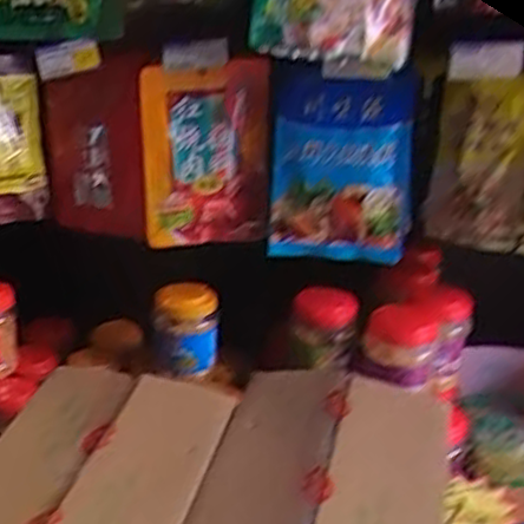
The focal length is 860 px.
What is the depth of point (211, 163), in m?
1.10
